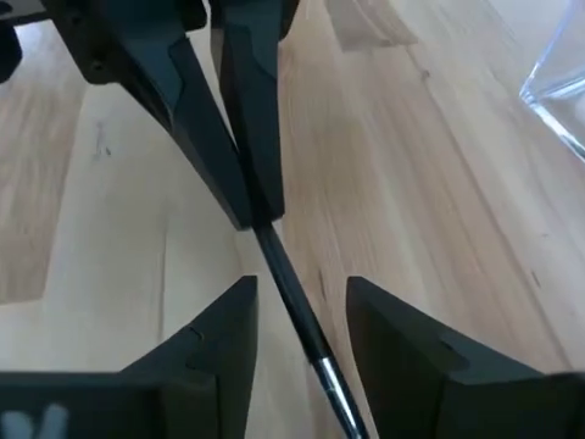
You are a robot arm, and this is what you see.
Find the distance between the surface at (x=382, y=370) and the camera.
8.2cm, roughly.
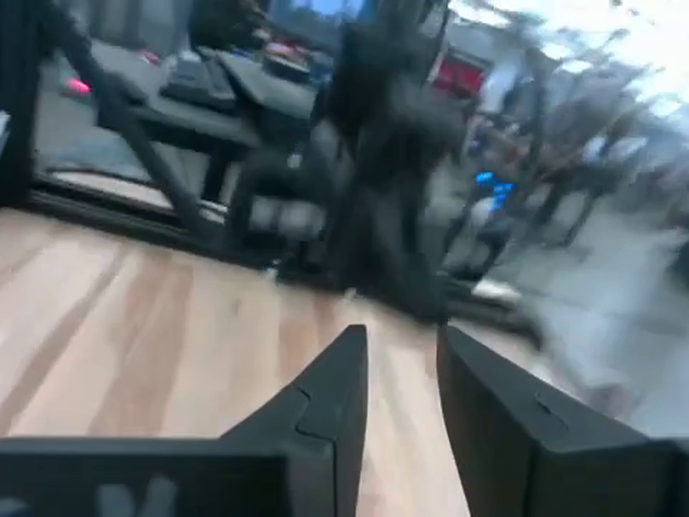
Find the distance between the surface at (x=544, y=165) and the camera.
437.6cm, roughly.
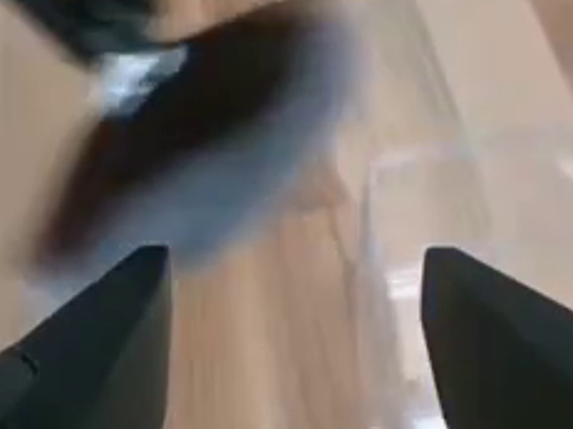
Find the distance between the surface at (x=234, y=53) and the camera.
14.2cm, roughly.
